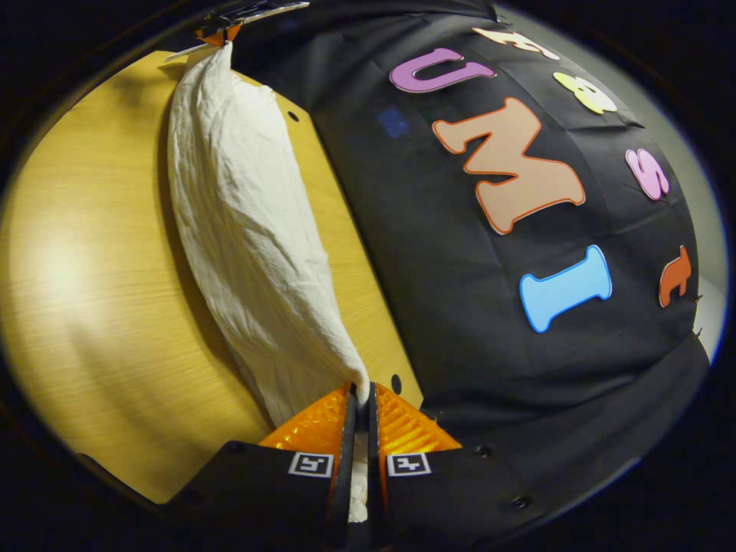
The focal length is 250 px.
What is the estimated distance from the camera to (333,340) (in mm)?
126

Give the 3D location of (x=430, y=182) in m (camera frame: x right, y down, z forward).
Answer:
(0.167, -0.285, 0.600)

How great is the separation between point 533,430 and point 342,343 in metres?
0.737

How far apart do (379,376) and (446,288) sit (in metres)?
0.294

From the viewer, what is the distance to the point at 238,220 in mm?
124

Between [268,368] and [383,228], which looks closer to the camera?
[268,368]

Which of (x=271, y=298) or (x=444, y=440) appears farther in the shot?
(x=271, y=298)

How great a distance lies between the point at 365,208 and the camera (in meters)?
0.690

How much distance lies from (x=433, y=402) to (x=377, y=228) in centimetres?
60.7

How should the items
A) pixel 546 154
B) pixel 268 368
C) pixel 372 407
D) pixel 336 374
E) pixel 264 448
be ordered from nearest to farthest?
pixel 264 448
pixel 372 407
pixel 336 374
pixel 268 368
pixel 546 154

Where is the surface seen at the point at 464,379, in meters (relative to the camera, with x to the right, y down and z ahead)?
(0.267, 0.322, 0.586)

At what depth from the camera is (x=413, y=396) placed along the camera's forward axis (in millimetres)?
588

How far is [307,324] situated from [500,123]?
28.46 inches

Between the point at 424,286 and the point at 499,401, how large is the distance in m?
0.444

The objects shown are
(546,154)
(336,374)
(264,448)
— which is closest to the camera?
(264,448)

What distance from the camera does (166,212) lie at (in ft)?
0.557

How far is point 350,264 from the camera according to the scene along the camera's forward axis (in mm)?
577

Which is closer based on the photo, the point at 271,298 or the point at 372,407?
the point at 372,407

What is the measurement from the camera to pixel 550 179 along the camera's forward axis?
45.8 cm

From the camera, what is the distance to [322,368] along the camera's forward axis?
137mm

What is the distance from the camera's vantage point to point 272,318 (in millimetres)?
140

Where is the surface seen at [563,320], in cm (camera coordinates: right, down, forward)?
(51.2, 12.5, 48.2)

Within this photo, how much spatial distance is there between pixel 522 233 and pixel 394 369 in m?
0.497
